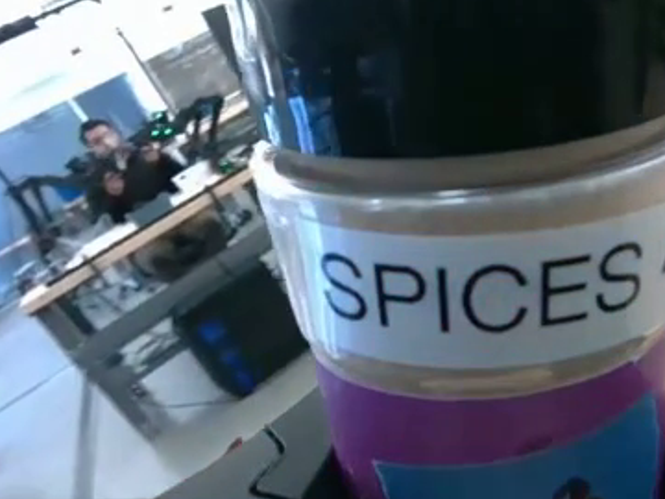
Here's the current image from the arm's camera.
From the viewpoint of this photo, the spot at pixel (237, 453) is 71 mm away.
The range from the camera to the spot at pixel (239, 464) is 68 mm.
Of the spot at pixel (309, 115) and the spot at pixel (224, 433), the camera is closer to the spot at pixel (309, 115).
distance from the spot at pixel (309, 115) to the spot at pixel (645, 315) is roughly 37 mm
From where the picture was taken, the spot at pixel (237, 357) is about 2838 mm away.
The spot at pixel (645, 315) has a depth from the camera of 54 mm.
